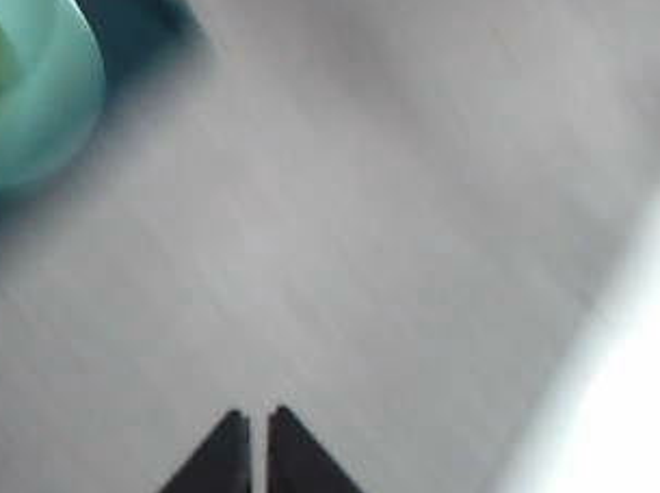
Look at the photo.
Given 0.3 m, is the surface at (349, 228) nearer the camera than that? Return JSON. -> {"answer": false}
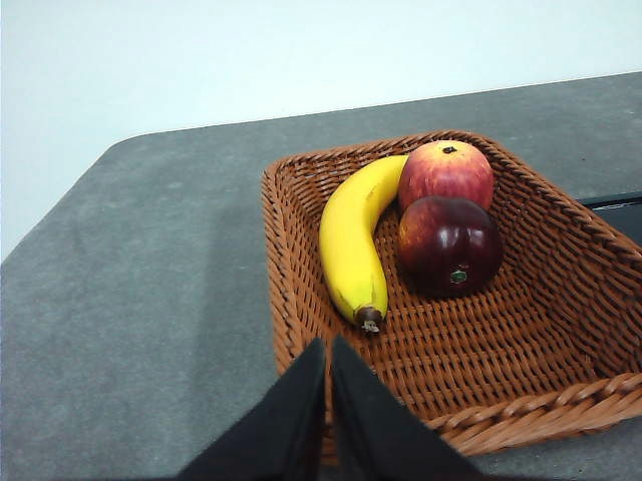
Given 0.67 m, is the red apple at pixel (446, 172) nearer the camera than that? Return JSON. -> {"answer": true}
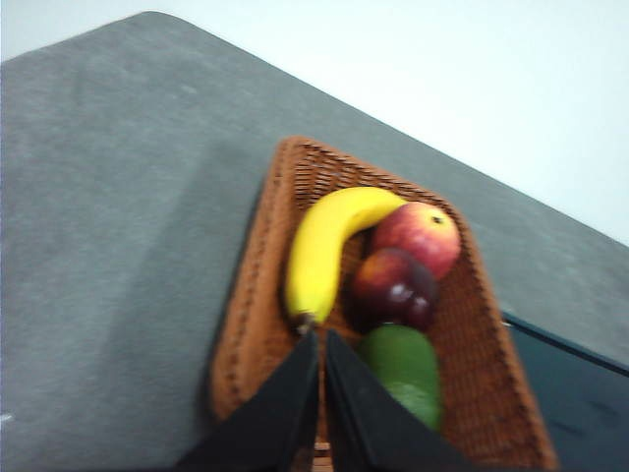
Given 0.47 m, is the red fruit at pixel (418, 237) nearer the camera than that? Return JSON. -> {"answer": true}
